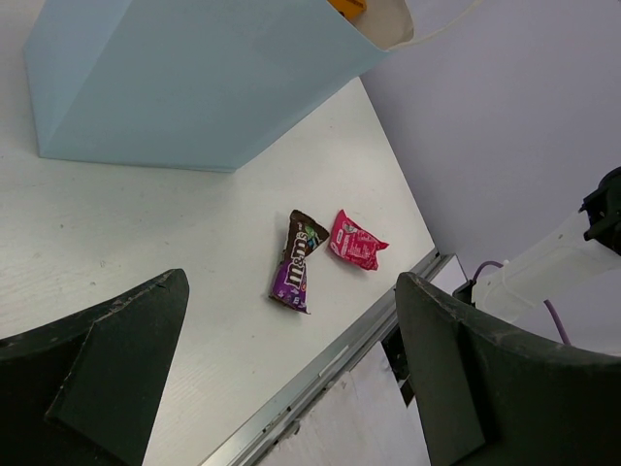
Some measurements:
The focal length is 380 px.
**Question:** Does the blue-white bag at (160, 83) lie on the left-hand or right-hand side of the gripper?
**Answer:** Left

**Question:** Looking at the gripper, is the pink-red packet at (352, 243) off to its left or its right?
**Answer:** Right

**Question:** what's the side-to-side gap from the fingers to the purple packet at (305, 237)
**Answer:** Right: 0.6 cm

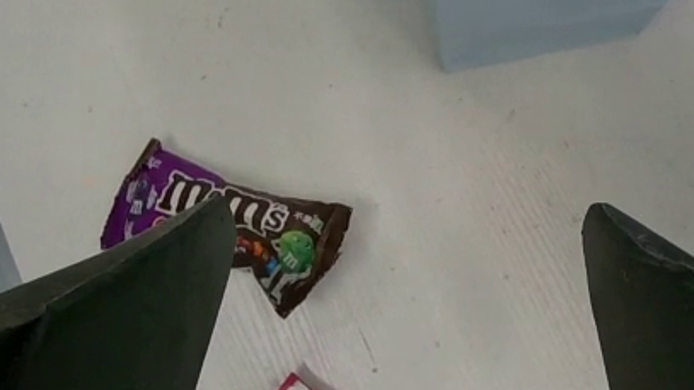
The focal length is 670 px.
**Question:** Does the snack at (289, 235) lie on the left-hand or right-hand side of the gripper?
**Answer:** Left

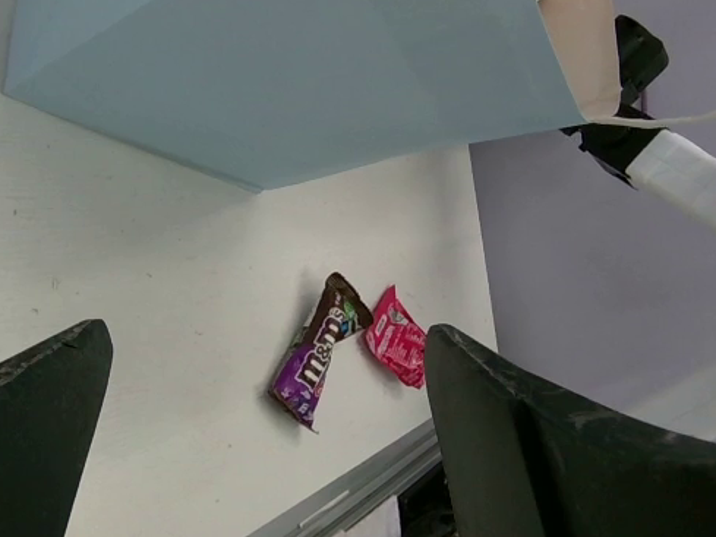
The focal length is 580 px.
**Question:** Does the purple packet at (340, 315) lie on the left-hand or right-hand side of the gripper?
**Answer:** Right

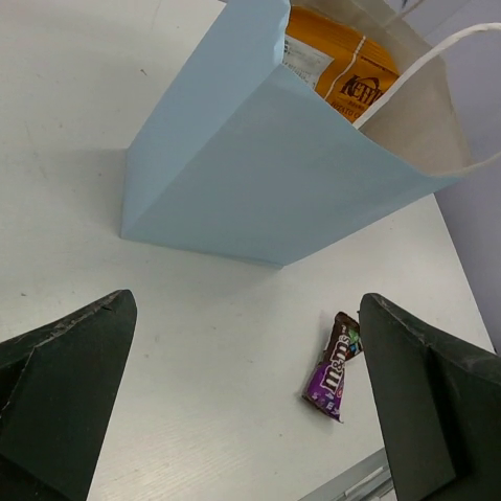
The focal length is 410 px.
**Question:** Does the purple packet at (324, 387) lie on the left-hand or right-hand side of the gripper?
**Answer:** Right

